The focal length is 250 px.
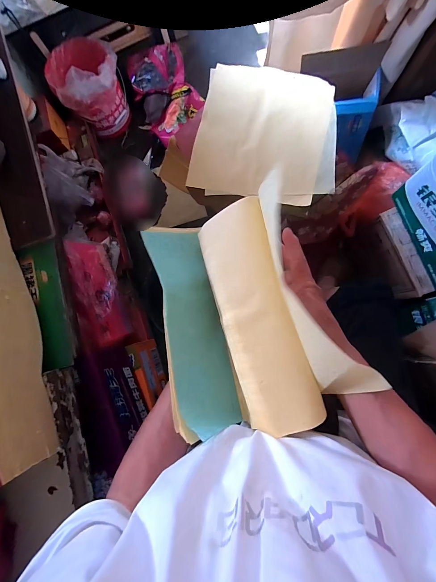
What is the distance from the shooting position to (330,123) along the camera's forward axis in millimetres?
539

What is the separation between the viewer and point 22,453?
0.345 m

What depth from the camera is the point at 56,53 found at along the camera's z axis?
0.916 metres

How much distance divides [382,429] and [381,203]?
0.640 metres

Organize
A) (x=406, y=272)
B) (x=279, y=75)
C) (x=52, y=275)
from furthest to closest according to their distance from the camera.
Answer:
(x=406, y=272) > (x=279, y=75) > (x=52, y=275)

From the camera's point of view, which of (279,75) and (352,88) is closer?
(279,75)

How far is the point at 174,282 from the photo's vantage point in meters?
0.332

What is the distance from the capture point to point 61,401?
1.366 feet

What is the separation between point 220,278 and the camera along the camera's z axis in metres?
0.327

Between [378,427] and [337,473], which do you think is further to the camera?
[378,427]

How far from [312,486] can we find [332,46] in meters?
0.932

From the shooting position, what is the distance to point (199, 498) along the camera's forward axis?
20.5 cm

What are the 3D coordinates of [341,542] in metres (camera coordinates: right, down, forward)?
(0.079, 0.161, 0.160)

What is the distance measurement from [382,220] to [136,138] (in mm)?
1044

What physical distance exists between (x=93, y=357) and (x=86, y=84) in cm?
90.0

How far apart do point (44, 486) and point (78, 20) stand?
142.8 cm

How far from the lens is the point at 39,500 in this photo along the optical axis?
1.279 feet

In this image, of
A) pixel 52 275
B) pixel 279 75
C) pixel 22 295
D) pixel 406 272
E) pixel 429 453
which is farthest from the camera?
pixel 406 272

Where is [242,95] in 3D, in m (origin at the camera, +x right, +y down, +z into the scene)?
(0.056, -0.439, 0.561)

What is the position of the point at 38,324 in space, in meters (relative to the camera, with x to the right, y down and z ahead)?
(-0.332, 0.062, 0.461)

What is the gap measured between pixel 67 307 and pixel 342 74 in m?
0.962

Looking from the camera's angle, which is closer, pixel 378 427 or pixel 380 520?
pixel 380 520

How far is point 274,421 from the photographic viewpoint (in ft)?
0.909
